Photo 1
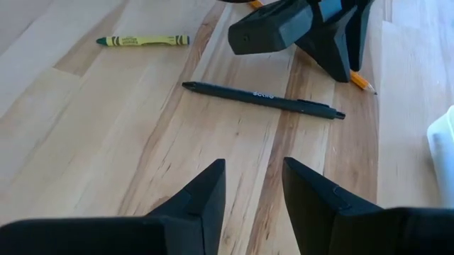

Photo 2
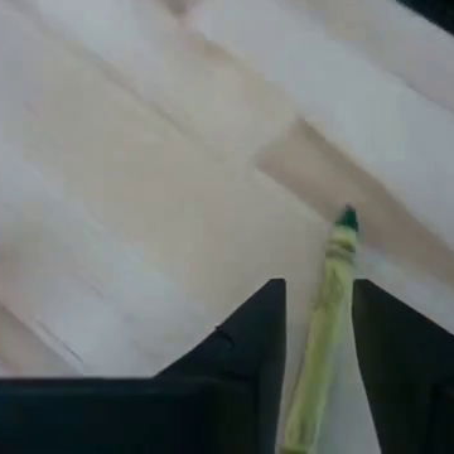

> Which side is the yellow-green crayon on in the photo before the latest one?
left
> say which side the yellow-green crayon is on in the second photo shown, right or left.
right
